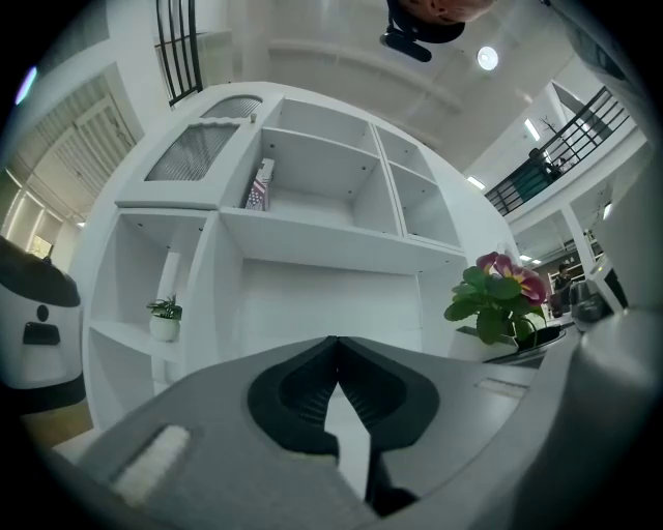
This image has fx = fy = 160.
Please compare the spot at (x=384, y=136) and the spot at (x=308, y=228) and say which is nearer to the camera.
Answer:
The spot at (x=308, y=228).
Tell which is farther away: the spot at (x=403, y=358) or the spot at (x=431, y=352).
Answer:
The spot at (x=431, y=352).
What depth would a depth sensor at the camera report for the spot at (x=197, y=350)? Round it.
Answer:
About 19 cm.
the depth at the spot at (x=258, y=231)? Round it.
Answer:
About 31 cm.
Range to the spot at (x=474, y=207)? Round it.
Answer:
About 110 cm.
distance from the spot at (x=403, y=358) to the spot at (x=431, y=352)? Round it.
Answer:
About 63 cm.
